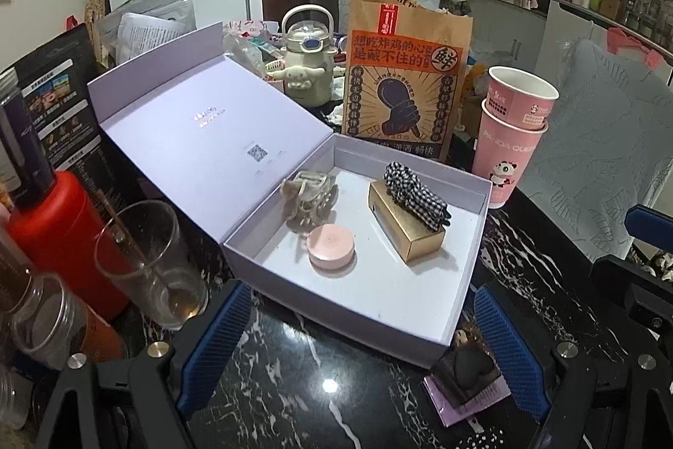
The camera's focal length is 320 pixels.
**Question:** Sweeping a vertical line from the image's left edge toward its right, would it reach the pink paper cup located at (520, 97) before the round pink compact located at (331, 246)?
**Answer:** no

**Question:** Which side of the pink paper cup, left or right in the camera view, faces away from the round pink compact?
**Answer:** right

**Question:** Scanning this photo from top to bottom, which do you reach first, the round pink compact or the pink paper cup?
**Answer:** the pink paper cup

